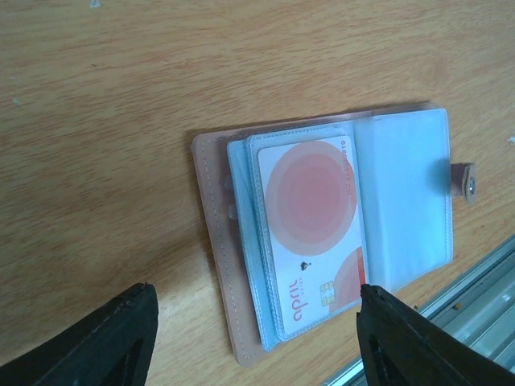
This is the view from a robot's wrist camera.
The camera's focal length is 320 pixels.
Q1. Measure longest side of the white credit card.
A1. approx. 0.085 meters

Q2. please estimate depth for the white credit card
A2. approx. 0.144 meters

